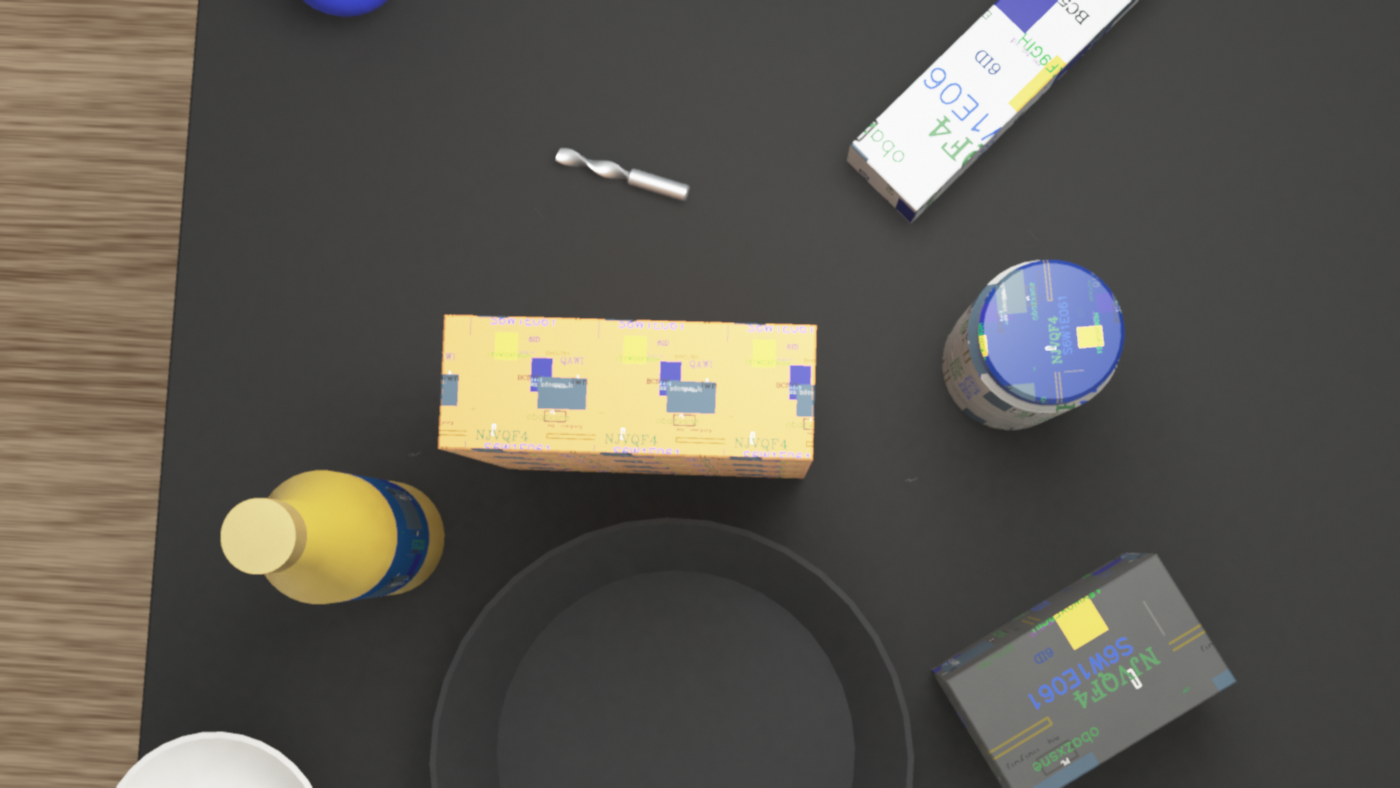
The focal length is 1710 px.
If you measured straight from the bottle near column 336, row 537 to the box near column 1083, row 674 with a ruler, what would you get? 35 cm
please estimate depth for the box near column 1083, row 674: 81 cm
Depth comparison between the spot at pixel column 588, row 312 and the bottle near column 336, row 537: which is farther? the spot at pixel column 588, row 312
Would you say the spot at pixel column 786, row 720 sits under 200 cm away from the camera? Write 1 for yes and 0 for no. 1
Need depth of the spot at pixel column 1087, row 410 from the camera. 90 cm
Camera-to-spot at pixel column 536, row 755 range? 89 cm
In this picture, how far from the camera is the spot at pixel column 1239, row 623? 89 cm
